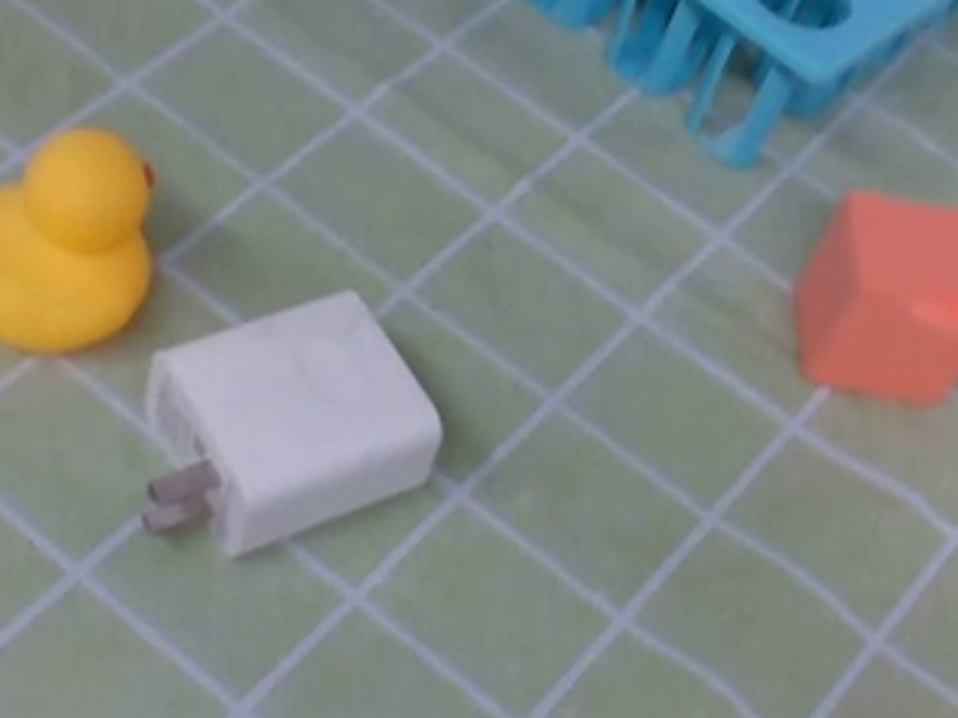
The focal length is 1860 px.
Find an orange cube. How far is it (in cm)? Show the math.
Position in the image: (894, 294)
Edges: (878, 399), (913, 202)
Size in the image = sqrt((913 - 878)^2 + (399 - 202)^2) = 200 px
True size ≈ 5.1 cm
Depth = focal length * true size / size in the image = 1860 * 5.1 / 200 = 47.4 cm
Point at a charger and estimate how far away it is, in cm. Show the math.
Position in the image: (297, 420)
Edges: (179, 462), (412, 372)
Size in the image = sqrt((412 - 179)^2 + (462 - 372)^2) = 250 px
True size ≈ 5.7 cm
Depth = focal length * true size / size in the image = 1860 * 5.7 / 250 = 42.4 cm
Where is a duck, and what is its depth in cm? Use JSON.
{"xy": [56, 244], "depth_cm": 43.6}
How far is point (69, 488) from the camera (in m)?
0.428
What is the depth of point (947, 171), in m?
0.546
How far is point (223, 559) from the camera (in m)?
0.424
